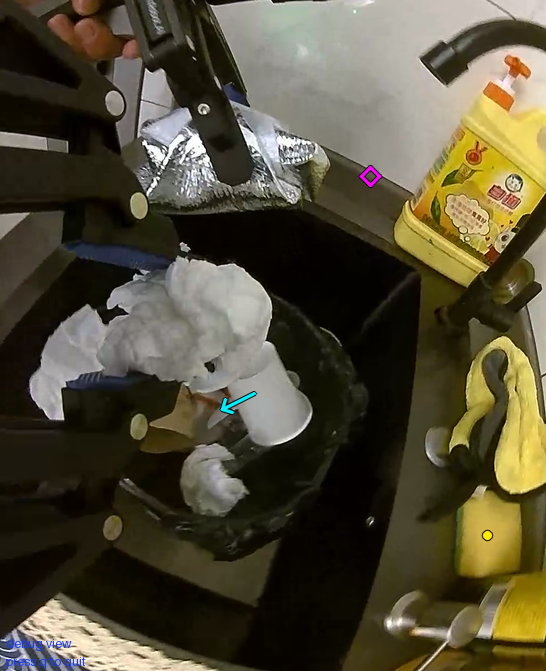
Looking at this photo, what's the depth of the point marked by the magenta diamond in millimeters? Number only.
378
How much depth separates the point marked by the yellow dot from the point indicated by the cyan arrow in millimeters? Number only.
157
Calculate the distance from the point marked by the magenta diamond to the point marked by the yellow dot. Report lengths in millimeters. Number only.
400
